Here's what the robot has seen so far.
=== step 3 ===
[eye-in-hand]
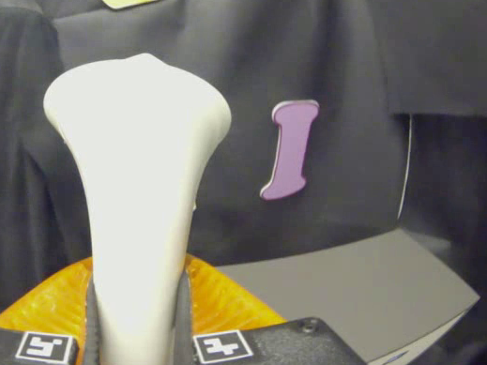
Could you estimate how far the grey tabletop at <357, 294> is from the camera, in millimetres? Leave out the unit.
439
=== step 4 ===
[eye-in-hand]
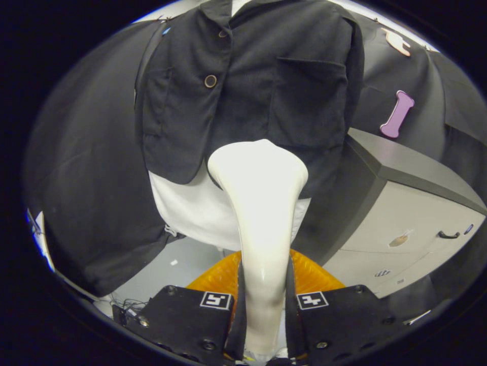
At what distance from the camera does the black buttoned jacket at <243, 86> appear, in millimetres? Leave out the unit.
196
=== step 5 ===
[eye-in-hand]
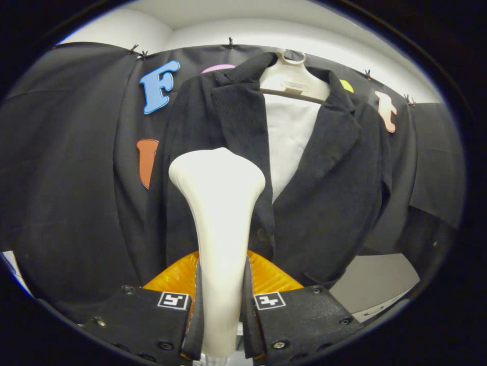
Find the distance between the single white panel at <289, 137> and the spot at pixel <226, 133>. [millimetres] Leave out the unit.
81
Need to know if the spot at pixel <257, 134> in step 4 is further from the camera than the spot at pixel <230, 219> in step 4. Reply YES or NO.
NO
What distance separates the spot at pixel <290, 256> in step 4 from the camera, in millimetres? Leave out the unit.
114
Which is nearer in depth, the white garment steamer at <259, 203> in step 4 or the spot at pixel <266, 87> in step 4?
white garment steamer at <259, 203> in step 4
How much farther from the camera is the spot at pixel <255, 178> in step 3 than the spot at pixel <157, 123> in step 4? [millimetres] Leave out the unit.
546
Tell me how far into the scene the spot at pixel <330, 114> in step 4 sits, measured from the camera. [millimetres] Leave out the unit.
185
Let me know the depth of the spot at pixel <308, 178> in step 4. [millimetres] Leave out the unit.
235
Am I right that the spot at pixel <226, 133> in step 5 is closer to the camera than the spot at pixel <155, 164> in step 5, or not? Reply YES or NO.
YES
